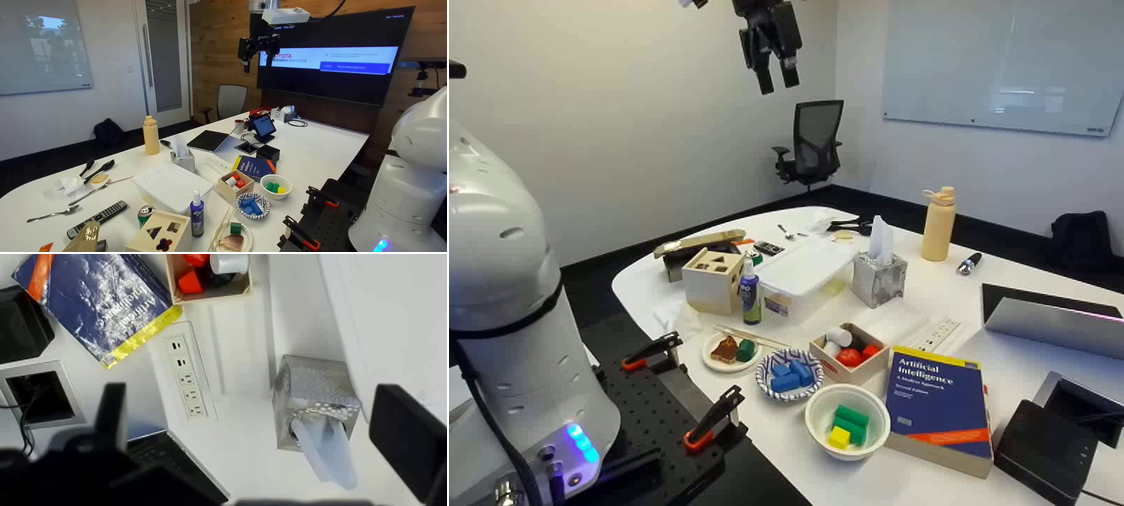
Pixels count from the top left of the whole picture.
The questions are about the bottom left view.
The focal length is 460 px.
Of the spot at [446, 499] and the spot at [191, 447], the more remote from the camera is the spot at [191, 447].
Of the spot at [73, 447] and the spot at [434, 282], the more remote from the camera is the spot at [434, 282].
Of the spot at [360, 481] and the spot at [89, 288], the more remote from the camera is the spot at [360, 481].
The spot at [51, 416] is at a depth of 98 centimeters.
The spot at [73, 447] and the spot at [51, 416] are 93 centimeters apart.
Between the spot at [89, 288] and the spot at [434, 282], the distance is 52 centimeters.
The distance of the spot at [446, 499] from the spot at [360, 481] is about 101 centimeters.
